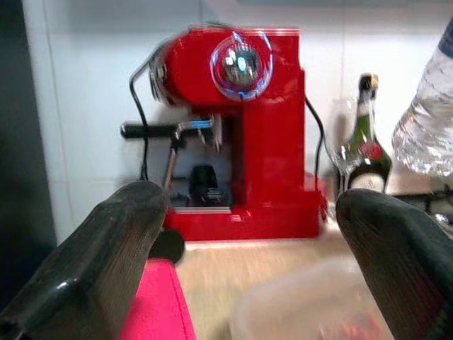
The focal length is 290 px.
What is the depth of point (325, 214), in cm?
43.0
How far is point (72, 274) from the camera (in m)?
0.055
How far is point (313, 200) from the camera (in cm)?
39.9
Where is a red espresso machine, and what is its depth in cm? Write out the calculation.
Position in the image: (238, 78)
Edges: (200, 26), (236, 239)
Apparent span = √((236 - 200)² + (239 - 26)²) = 216 px
Physical span ≈ 28.2 cm
Distance = focal length · physical span / apparent span = 290 · 28.2 / 216 = 37.9 cm
